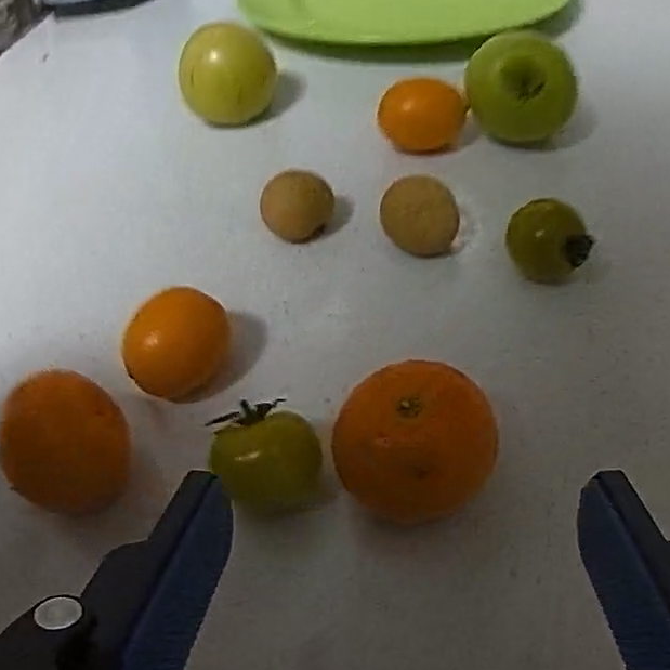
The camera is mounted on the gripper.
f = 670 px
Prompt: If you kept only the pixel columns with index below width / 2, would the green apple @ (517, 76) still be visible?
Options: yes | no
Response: no

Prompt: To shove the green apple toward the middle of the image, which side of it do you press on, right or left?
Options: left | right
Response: right

